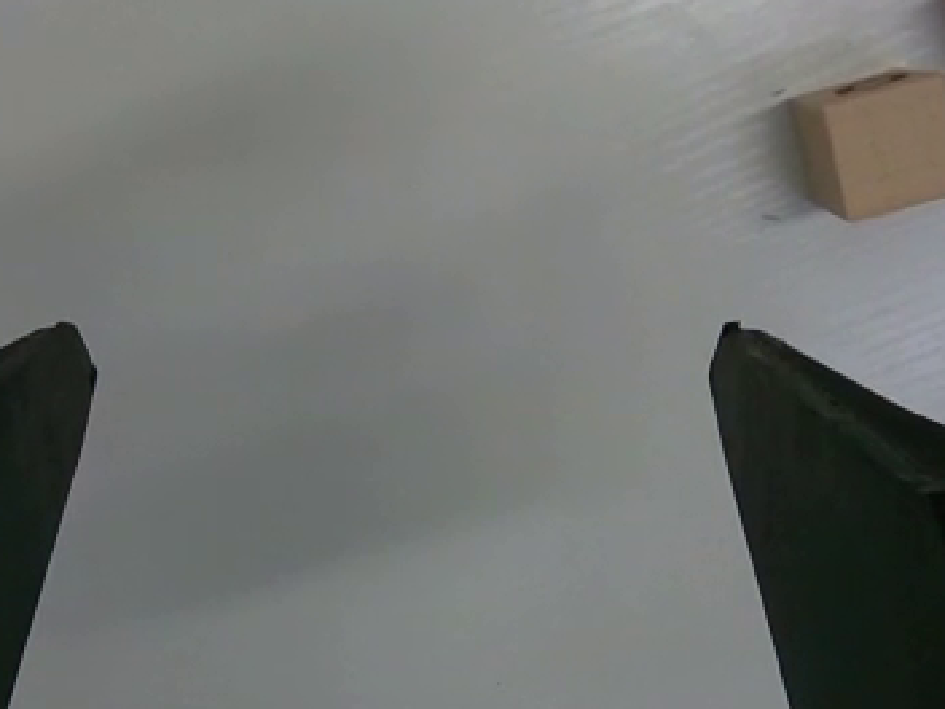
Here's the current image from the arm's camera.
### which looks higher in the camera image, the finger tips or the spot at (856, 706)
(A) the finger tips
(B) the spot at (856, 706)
A

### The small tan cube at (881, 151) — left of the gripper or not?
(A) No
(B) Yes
A

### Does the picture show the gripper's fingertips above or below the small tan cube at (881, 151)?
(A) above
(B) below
B

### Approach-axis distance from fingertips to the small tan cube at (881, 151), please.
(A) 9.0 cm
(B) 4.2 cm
A

